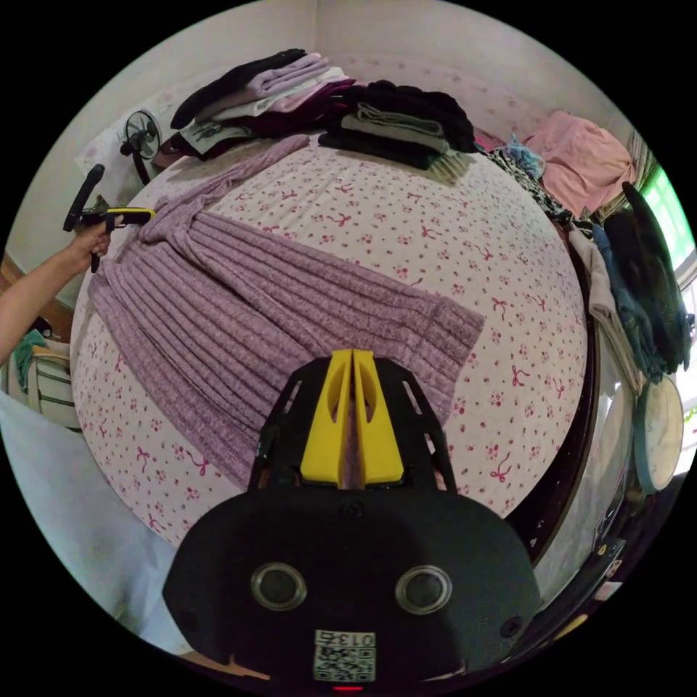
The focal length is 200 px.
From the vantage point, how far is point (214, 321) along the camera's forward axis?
0.523ft

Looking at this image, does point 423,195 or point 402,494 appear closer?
point 402,494

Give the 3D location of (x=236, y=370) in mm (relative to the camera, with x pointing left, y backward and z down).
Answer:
(92, -148, 13)

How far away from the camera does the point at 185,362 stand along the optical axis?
5.88 inches

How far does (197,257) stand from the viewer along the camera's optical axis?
0.605 feet

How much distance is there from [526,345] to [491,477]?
5.91 inches

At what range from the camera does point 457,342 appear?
157 millimetres

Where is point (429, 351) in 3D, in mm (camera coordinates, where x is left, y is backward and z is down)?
(-65, -159, -3)

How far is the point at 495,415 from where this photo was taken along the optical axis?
162 mm

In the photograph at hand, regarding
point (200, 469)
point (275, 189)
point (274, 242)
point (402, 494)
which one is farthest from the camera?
point (275, 189)

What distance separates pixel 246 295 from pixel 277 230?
10.5cm

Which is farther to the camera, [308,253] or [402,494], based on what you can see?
[308,253]

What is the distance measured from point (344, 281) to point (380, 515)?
0.17m

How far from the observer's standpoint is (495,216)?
25.2 centimetres

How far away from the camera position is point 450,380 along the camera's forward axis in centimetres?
15.6

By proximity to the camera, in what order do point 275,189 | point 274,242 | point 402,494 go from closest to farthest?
point 402,494 → point 274,242 → point 275,189

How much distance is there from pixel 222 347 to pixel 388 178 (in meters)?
0.35

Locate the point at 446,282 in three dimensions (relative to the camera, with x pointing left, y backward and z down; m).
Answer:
(-0.106, -0.200, -0.079)

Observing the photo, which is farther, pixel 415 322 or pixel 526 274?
pixel 526 274

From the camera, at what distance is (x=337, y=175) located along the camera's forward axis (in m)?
0.26

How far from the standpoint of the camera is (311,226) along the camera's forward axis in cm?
21.5

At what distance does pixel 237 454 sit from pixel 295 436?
10.5 cm

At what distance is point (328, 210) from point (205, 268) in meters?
0.17
